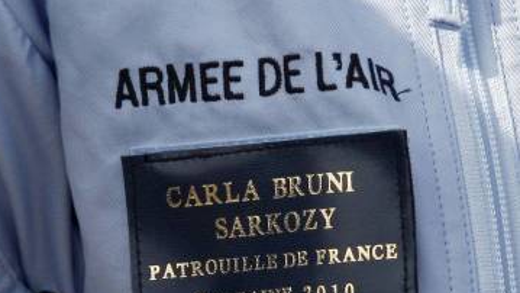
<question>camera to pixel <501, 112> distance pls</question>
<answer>54 cm</answer>
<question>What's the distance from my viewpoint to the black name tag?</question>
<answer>53 cm</answer>
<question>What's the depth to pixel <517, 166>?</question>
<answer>54 cm</answer>
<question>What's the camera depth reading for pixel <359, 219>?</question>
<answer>53 cm</answer>
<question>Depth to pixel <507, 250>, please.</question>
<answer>53 cm</answer>
